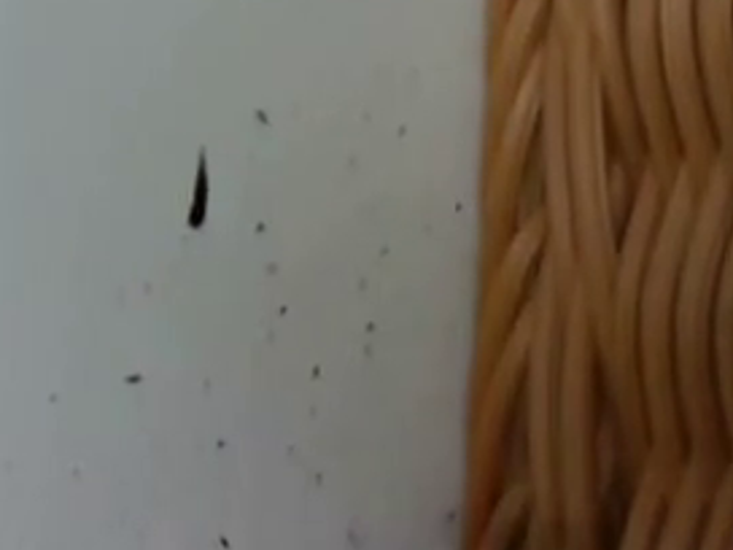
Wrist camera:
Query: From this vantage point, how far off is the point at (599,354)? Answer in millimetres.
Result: about 132 millimetres
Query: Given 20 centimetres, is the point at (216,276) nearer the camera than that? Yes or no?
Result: yes
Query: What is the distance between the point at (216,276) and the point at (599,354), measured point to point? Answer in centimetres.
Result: about 3.2 centimetres
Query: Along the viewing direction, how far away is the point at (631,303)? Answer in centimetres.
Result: about 12.8 centimetres
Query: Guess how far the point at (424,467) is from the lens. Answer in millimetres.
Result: about 151 millimetres
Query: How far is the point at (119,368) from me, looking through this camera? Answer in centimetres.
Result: about 13.1 centimetres
